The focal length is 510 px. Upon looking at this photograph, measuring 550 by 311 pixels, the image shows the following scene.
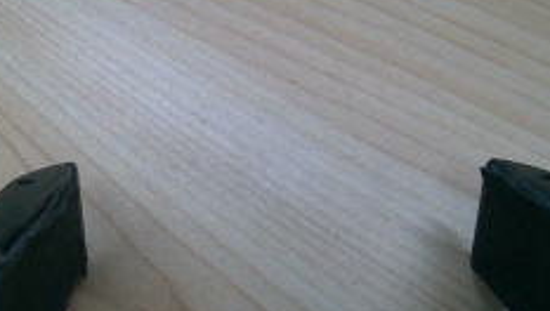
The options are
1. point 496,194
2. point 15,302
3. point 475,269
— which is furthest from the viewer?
point 475,269

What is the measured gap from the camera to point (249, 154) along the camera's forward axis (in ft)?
0.382

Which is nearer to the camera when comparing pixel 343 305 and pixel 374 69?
pixel 343 305

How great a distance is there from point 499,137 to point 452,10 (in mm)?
40

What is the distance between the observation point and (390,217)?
11.2 centimetres

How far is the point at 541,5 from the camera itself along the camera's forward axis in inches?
5.67

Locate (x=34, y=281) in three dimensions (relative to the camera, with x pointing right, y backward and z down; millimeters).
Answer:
(-32, -67, 17)

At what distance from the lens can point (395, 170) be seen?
0.117 meters

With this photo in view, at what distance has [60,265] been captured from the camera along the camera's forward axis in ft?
0.250

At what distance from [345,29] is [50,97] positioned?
0.077 meters

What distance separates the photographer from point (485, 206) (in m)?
0.088

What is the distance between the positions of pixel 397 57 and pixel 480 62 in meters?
0.021

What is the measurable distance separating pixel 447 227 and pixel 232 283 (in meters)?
0.047

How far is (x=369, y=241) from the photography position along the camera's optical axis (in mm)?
109

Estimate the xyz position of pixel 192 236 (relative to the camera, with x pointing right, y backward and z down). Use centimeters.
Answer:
(-1.7, -10.7, 1.7)

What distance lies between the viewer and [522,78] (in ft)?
0.432

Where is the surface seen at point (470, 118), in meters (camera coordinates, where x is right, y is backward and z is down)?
(0.046, -0.125, -0.009)

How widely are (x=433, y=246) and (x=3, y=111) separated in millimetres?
102

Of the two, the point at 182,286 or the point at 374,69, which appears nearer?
the point at 182,286

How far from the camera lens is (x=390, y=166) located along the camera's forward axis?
118 mm

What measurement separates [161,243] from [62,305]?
3.0 cm

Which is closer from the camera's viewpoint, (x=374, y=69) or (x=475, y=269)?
(x=475, y=269)

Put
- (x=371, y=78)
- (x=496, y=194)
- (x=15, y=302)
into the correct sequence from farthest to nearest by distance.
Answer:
(x=371, y=78), (x=496, y=194), (x=15, y=302)
